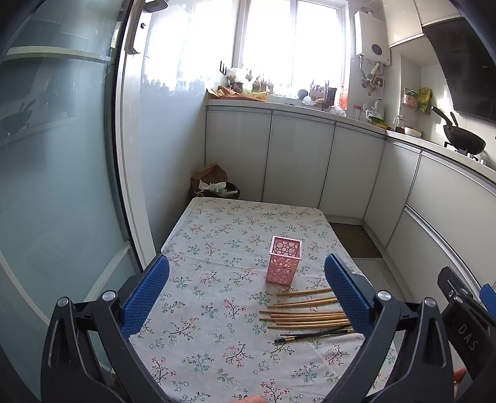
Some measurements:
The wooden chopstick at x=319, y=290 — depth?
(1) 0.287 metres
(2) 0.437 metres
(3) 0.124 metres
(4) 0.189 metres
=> 2
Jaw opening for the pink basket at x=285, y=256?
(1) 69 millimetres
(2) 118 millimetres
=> 1
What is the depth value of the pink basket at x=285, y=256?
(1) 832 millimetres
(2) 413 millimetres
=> 2
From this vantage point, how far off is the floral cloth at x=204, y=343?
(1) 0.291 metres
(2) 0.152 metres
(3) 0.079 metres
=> 1
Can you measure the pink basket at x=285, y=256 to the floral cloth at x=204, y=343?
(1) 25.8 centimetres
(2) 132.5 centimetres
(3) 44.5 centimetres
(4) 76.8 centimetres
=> 1
